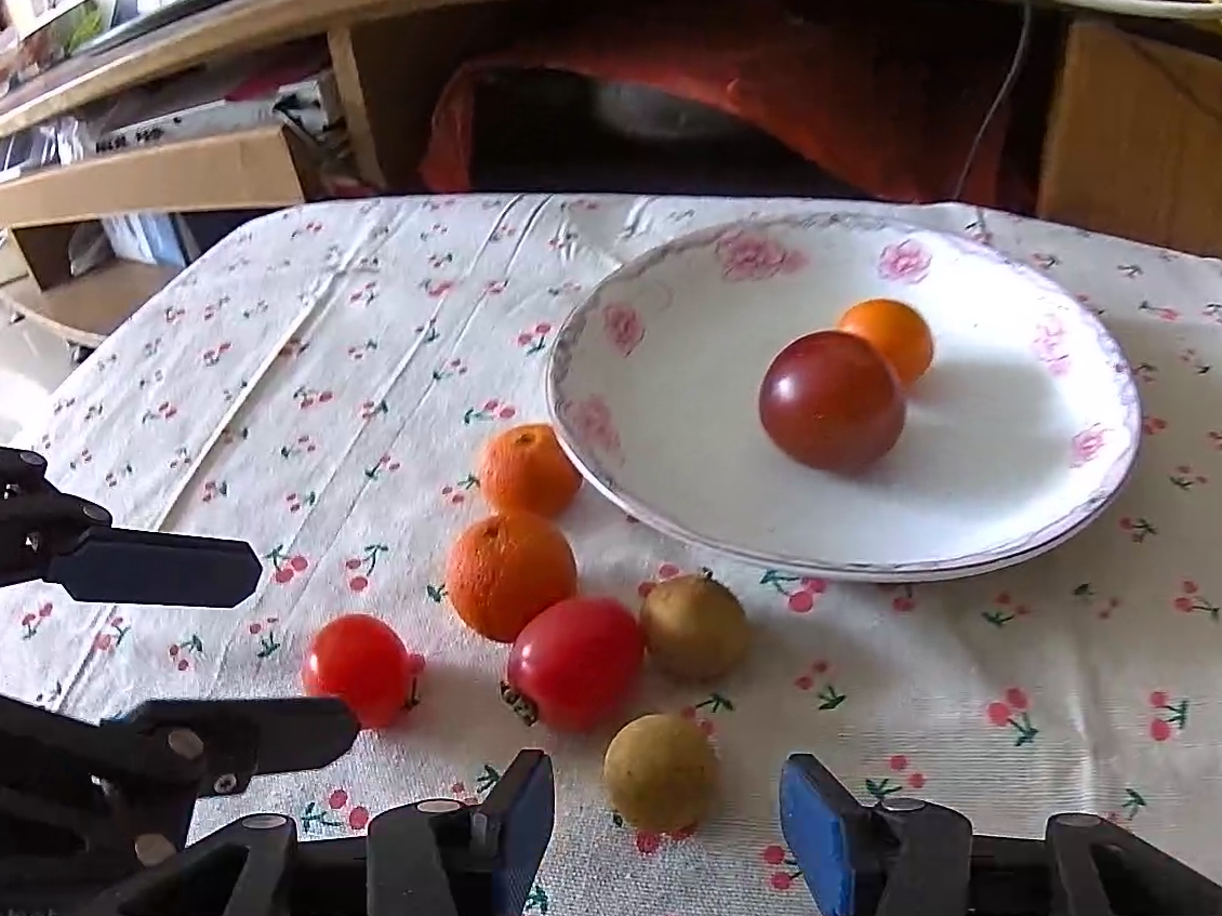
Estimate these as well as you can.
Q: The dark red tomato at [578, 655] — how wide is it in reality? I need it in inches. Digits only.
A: 1.1
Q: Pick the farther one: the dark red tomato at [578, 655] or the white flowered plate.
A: white flowered plate
